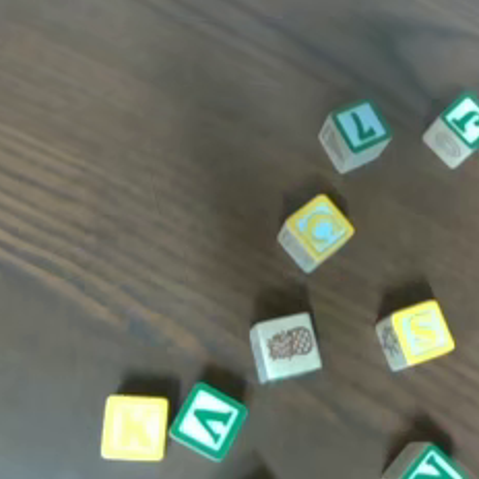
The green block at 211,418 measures 29 mm across.
